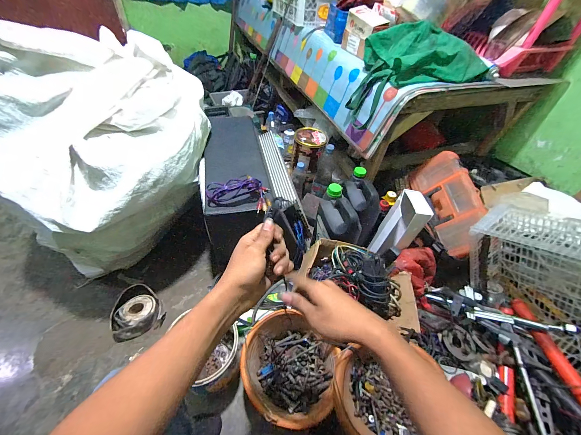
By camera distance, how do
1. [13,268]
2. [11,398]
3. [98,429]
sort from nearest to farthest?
[98,429], [11,398], [13,268]

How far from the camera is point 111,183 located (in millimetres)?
592

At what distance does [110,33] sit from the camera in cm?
66.6

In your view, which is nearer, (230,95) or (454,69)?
(454,69)

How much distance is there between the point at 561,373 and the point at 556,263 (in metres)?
0.310

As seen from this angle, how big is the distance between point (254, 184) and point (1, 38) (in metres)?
0.617

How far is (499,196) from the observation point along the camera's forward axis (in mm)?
884

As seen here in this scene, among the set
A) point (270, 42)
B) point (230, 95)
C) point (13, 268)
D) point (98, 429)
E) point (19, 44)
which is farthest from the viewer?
point (230, 95)

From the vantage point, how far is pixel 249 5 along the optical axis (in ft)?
5.518

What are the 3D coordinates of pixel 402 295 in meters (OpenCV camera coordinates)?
(0.336, 0.235, 0.734)

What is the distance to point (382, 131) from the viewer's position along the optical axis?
819 mm

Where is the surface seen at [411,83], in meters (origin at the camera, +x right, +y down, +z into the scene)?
(0.384, -0.425, 0.776)

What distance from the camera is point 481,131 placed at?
40.30 inches

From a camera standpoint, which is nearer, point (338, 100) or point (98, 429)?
point (98, 429)

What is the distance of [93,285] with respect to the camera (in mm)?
860

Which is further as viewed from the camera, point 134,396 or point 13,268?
point 13,268

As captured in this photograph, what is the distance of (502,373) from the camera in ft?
2.359

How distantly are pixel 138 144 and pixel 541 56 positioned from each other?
4.403ft

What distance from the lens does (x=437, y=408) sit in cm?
26.1

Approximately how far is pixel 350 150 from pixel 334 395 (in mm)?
899

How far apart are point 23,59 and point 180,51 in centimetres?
179.5

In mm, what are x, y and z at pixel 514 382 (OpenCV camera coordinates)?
(639, 470, 697)

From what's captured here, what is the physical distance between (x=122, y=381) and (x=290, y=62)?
148.3 cm
